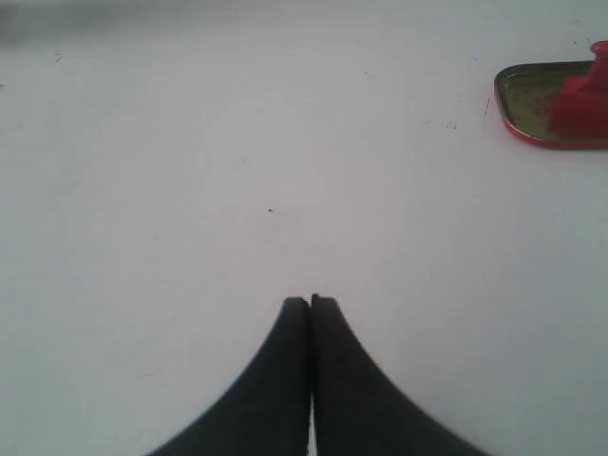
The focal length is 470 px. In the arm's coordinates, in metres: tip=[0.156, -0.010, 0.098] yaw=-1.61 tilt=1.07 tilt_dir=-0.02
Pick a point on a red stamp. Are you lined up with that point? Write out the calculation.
Red stamp: pixel (581, 95)
Where the gripper would land if lowered vertically: (315, 442)
Error right in the picture ~ 0.177 m
Error up in the picture ~ 0.203 m
Picture right, in the arm's axes = (cos(yaw), sin(yaw)) = (cos(-1.61), sin(-1.61)) = (-0.039, -0.999)
Picture up, in the arm's axes = (-sin(yaw), cos(yaw)) = (0.999, -0.039)
Move = error right * picture right + error up * picture up = 0.177 * (-0.039, -0.999) + 0.203 * (0.999, -0.039) = (0.196, -0.185) m
Target = tip + move = (0.156, -0.010) + (0.196, -0.185) = (0.352, -0.195) m
Distance to move = sqrt(0.196**2 + (-0.185)**2) = 0.270 m
Lined up (within 0.02 m)? 0.270 >= 0.02, so no
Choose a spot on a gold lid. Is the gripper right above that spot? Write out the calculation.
Gold lid: pixel (524, 98)
Where the gripper would land if lowered vertically: (315, 442)
Error right in the picture ~ 0.151 m
Error up in the picture ~ 0.222 m
Picture right, in the arm's axes = (cos(yaw), sin(yaw)) = (cos(-1.61), sin(-1.61)) = (-0.039, -0.999)
Picture up, in the arm's axes = (-sin(yaw), cos(yaw)) = (0.999, -0.039)
Move = error right * picture right + error up * picture up = 0.151 * (-0.039, -0.999) + 0.222 * (0.999, -0.039) = (0.216, -0.160) m
Target = tip + move = (0.156, -0.010) + (0.216, -0.160) = (0.372, -0.170) m
Distance to move = sqrt(0.216**2 + (-0.160)**2) = 0.269 m
Lined up (within 0.02 m)? 0.269 >= 0.02, so no
